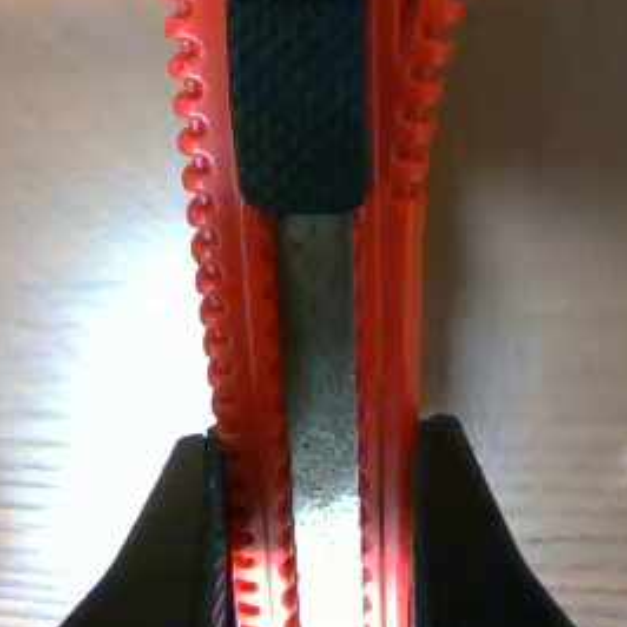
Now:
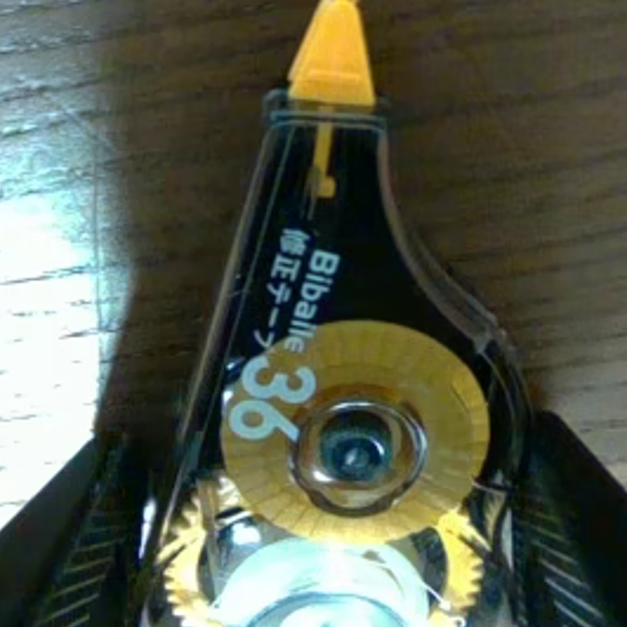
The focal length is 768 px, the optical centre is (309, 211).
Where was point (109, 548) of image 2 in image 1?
on the gripper
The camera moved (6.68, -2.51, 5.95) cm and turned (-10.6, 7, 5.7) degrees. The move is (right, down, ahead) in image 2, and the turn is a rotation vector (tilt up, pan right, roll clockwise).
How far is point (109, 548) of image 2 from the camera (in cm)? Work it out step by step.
Match in image 1: it moves with the camera, so can't triangulate
Estimated depth ≈ 7.7 cm
